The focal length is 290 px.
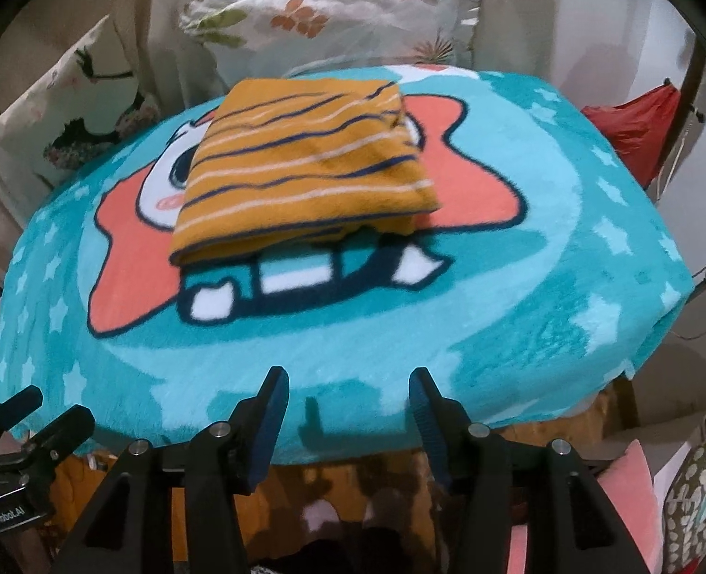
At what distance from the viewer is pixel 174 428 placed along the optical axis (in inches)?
6.25

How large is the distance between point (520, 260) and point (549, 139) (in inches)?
8.86

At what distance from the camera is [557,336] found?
169 mm

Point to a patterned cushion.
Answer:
(694,497)

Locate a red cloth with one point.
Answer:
[637,127]

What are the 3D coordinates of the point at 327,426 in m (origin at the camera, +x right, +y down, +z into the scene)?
(-0.015, 0.083, 0.160)

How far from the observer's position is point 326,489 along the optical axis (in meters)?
0.712

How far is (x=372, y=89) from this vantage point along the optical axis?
0.262 metres

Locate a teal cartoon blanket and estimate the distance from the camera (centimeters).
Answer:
(566, 255), 19.8 centimeters

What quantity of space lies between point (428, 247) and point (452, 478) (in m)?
0.172

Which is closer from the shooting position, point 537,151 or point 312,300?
point 312,300

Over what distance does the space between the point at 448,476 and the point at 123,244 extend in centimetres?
34.6

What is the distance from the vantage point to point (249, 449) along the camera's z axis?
0.233 feet

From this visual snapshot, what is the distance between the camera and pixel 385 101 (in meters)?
0.246

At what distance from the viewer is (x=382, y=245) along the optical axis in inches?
8.46

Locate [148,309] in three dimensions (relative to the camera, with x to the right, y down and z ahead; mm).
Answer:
(-174, 18, 203)

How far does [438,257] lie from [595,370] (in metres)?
0.164

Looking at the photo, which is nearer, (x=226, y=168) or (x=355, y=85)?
(x=226, y=168)

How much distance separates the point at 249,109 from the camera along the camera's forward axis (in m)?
0.244

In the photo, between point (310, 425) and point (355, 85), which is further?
point (355, 85)
